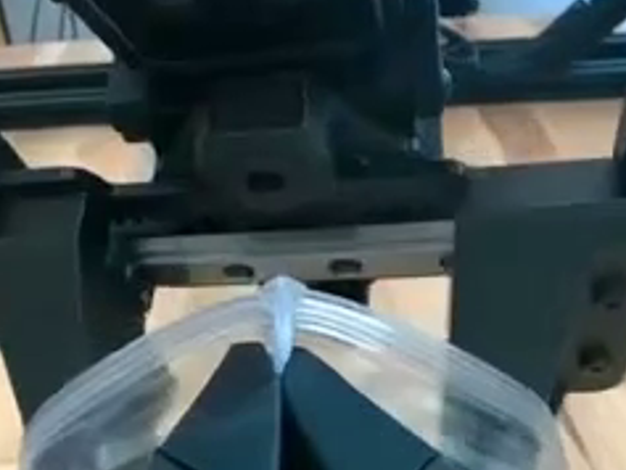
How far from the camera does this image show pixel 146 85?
156 mm

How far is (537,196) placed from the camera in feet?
0.501

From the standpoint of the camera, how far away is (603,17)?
59.4 cm

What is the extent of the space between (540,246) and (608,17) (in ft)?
1.659

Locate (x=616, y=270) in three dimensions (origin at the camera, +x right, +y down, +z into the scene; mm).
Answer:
(46, 6, 138)

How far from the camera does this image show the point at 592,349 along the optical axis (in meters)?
0.154

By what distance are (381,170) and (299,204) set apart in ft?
0.052

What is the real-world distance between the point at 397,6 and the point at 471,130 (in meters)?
0.440

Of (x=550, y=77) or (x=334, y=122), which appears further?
(x=550, y=77)

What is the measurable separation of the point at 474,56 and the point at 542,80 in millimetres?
48

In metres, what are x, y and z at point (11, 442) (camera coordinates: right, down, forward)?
(-0.124, 0.085, 0.336)

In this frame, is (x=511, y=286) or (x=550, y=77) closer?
(x=511, y=286)

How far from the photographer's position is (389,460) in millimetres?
75

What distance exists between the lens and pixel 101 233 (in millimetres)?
158

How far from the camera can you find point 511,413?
0.134 metres

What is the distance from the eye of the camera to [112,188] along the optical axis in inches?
6.27

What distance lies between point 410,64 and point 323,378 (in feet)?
0.264

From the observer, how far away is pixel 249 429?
80 mm

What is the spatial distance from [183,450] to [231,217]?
3.49 inches

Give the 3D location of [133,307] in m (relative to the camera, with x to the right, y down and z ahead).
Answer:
(-0.036, 0.015, 0.169)
